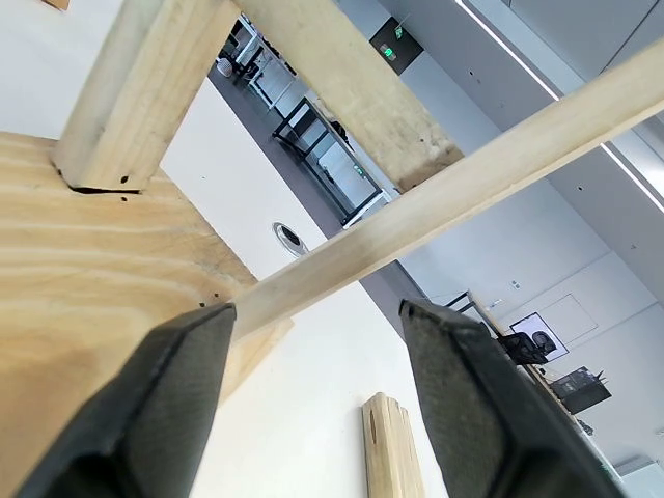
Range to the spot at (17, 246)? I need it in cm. 11.2 cm
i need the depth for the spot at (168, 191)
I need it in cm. 19.9 cm
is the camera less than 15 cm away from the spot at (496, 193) yes
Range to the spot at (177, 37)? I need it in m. 0.127 m
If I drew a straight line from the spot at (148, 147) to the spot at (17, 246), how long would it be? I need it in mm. 72 mm
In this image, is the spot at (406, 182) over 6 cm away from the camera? yes
